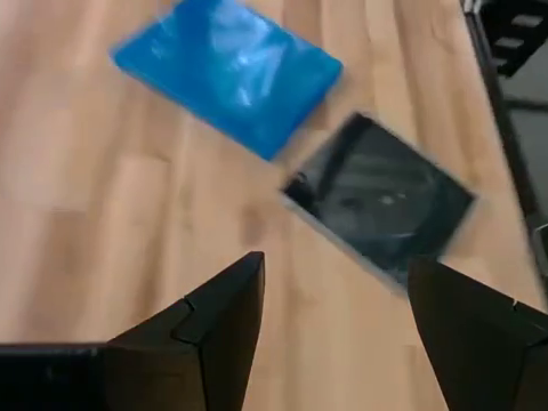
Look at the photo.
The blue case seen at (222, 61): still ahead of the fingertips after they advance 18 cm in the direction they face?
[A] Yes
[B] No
[A]
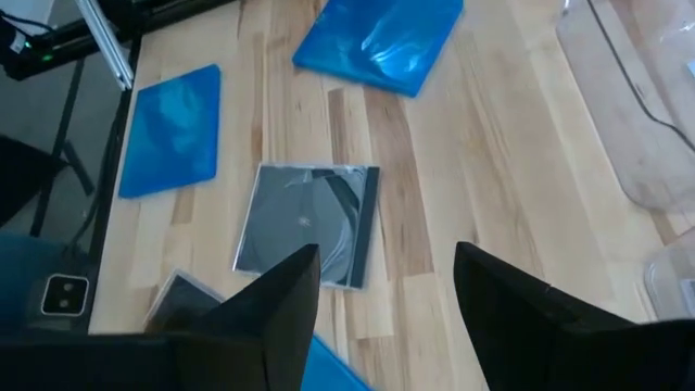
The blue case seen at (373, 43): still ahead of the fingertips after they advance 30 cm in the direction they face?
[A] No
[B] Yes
[B]
